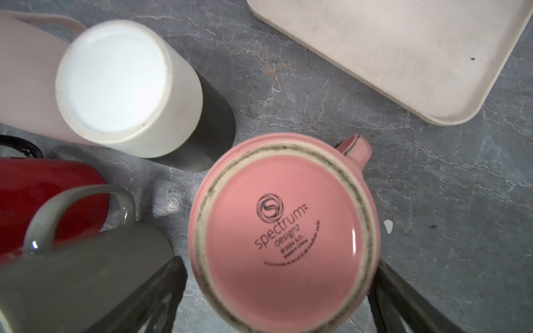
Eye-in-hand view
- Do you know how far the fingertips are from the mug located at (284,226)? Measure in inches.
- 1.2 in
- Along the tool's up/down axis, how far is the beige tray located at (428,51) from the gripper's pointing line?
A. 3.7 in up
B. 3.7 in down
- A.
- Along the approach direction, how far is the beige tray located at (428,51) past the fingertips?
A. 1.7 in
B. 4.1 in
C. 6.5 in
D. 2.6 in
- C.
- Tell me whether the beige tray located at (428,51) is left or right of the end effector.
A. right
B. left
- A.
